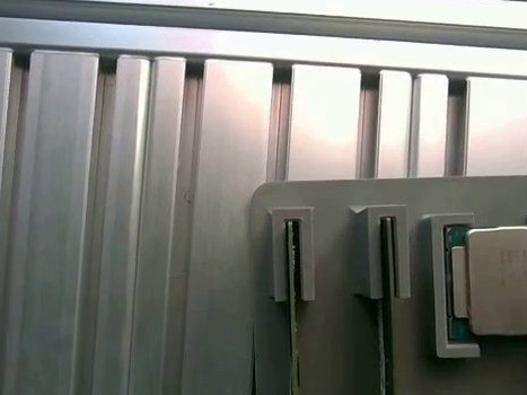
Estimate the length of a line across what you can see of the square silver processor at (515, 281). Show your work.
Physical size ≈ 4.3 cm
Opposite edges: (514, 227), (516, 334)
Size in the image = √((516 − 514)² + (334 − 227)²) = 107 px
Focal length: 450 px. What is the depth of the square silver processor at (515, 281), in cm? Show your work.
Distance from the camera = focal length × physical size / size in the image = 450 × 4.3 / 107 = 18.1 cm
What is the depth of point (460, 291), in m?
0.18
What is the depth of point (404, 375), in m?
0.19
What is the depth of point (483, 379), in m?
0.19
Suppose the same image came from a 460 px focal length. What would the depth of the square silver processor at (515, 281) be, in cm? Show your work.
Distance from the camera = focal length × physical size / size in the image = 460 × 4.3 / 107 = 18.5 cm
